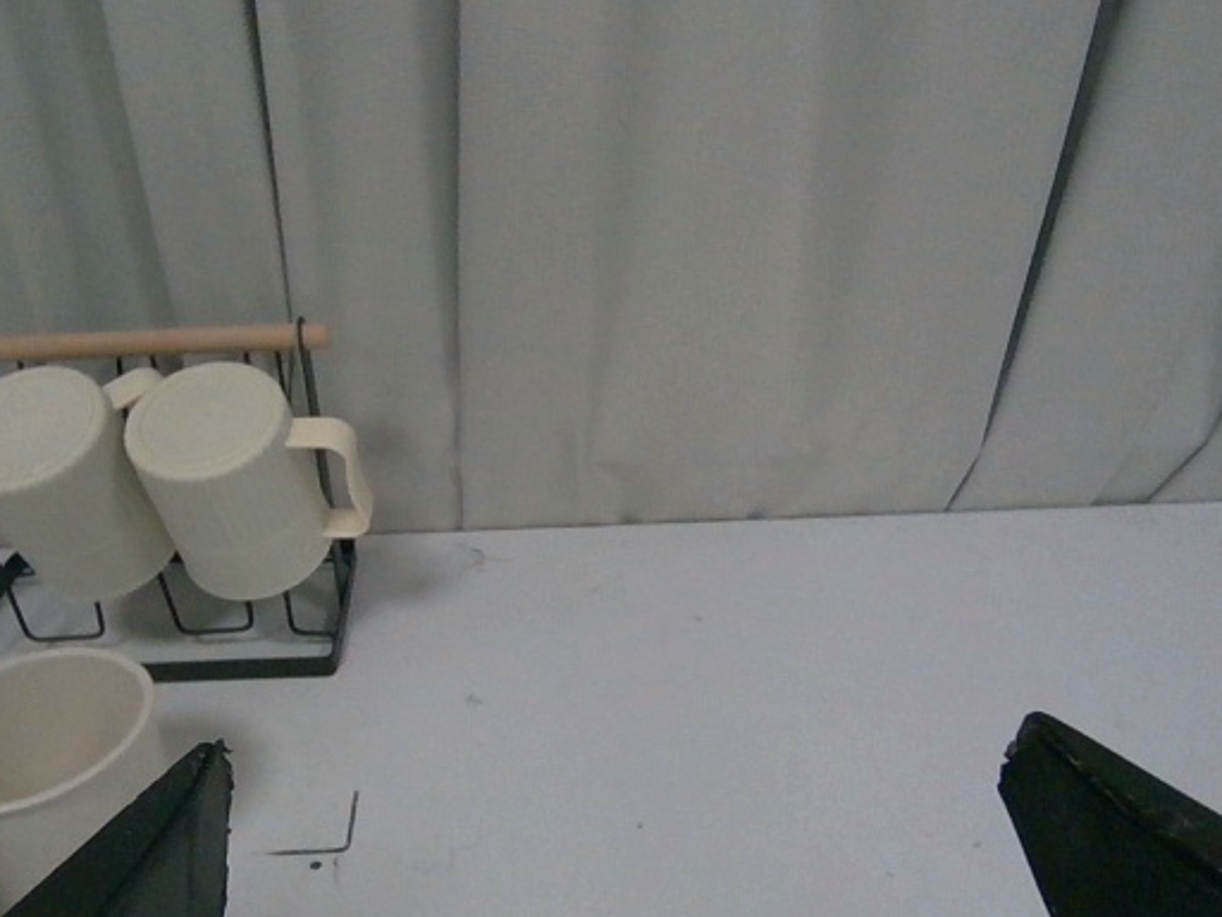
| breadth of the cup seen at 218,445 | 9.3 centimeters. |
